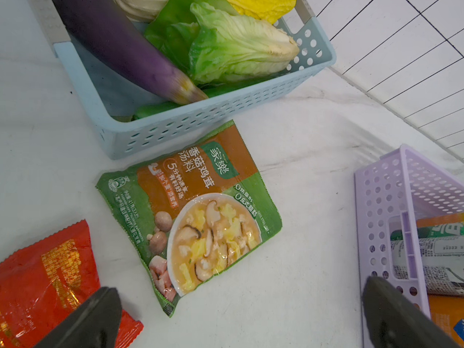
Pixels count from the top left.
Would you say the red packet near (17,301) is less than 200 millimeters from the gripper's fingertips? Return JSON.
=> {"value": true}
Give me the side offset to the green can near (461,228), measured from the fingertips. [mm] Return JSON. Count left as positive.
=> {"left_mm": -303}
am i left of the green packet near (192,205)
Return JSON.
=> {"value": false}
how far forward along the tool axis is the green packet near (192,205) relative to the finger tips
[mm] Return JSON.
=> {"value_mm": 126}
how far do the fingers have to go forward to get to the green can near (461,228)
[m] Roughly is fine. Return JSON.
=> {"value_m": 0.18}
